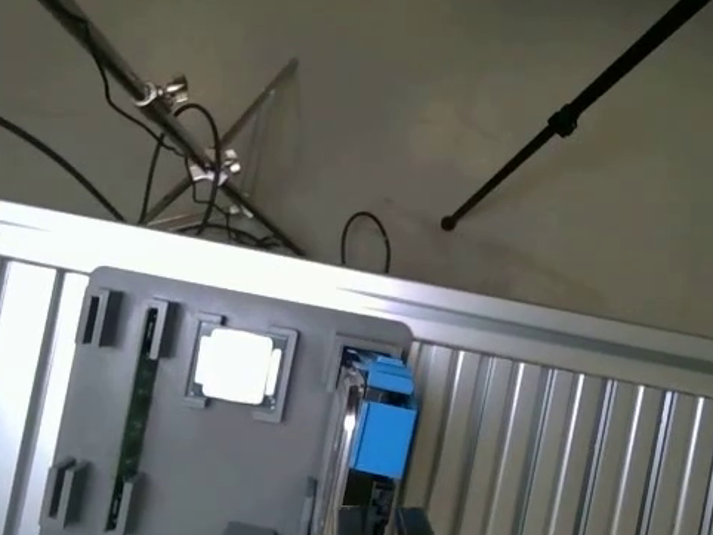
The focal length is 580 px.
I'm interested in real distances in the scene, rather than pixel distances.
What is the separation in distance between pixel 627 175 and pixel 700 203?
0.166 meters

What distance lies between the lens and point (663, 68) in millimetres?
1298

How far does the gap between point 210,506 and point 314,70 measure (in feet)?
3.473

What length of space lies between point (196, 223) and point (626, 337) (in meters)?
0.824

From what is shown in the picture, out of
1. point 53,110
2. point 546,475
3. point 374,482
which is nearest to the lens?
point 374,482

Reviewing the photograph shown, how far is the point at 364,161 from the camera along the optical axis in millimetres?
1234

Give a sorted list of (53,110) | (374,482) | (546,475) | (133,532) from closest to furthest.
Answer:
(374,482) < (133,532) < (546,475) < (53,110)

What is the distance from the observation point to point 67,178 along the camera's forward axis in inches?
47.08

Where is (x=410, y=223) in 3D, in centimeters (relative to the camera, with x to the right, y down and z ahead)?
(11.2, -9.0, 122.8)

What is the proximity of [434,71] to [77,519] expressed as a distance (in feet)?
3.721

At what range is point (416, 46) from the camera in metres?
1.268

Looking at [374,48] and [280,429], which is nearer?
[280,429]

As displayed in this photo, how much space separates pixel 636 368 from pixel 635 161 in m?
1.023

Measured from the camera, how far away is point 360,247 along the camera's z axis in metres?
1.216

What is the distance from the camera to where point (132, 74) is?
517 mm

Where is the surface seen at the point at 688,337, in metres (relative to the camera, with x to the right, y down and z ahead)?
(0.215, 0.046, 0.381)

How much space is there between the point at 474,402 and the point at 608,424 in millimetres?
89

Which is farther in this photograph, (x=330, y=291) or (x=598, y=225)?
(x=598, y=225)

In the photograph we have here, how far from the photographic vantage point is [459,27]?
1280mm

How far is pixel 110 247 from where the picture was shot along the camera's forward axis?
0.369 meters

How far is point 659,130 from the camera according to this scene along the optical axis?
4.201ft

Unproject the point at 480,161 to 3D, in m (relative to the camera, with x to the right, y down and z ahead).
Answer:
(0.259, -0.221, 1.250)
